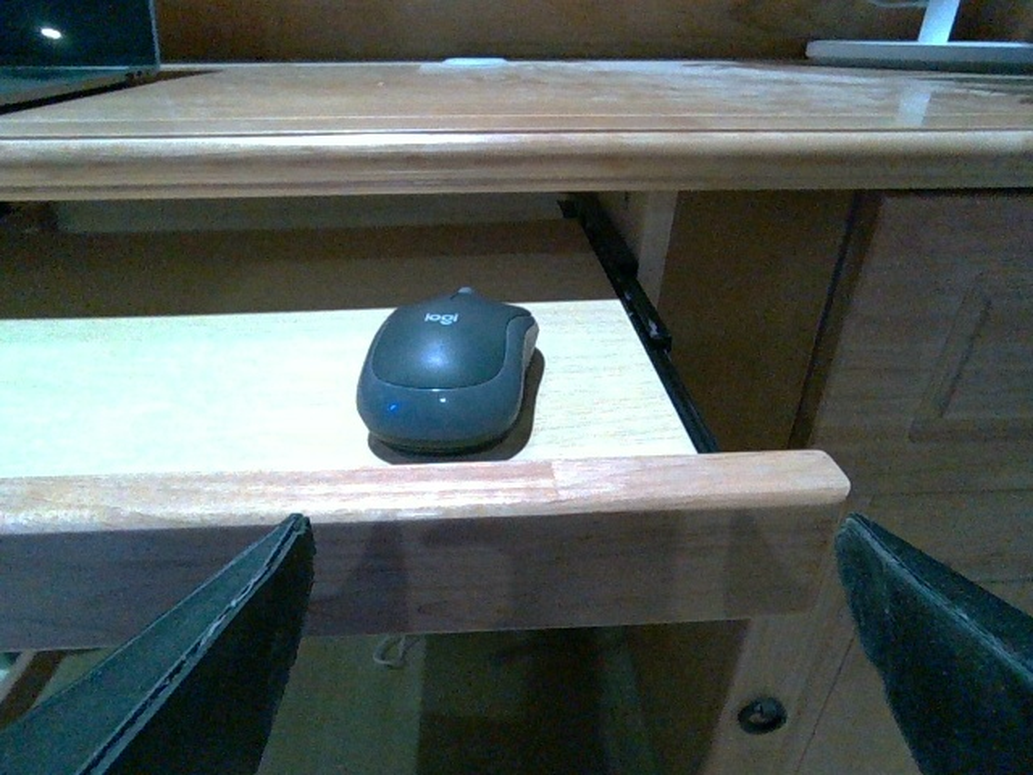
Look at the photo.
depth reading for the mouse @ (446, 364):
220 mm
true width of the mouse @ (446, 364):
58 mm
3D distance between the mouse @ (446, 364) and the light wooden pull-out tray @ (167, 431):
108 mm
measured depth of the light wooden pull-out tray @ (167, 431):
234 mm
